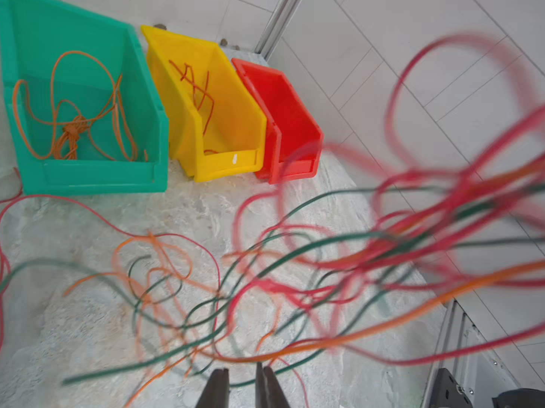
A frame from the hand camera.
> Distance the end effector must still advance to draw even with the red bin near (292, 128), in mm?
That'd be 405 mm.
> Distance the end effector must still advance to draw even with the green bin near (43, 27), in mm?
That'd be 247 mm.
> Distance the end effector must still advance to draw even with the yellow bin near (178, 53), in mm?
That'd be 339 mm.
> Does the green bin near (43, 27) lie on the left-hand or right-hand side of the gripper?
I'm going with left.
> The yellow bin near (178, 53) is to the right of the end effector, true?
no
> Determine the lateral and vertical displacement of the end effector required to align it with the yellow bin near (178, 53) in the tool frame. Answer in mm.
The alignment correction needed for the yellow bin near (178, 53) in the end effector's frame is 88 mm left and 138 mm up.
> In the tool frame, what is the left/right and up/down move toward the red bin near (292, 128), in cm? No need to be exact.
The sideways and vertical offset from the gripper's axis to the red bin near (292, 128) is 8 cm right and 4 cm up.
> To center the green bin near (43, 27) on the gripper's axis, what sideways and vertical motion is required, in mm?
To center the green bin near (43, 27) on the tool axis, the gripper moves 199 mm left and 148 mm up.
